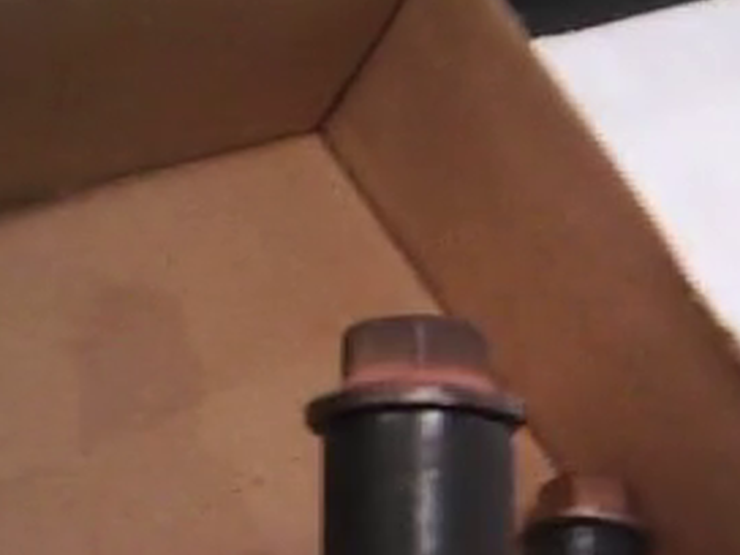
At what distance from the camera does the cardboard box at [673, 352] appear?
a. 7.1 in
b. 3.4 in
a

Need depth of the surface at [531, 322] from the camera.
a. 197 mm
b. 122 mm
a

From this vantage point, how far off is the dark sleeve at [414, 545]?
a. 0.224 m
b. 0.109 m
b

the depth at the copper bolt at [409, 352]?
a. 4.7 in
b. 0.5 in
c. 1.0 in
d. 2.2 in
a

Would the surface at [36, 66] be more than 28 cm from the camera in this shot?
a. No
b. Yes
a

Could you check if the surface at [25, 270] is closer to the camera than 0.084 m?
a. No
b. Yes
a

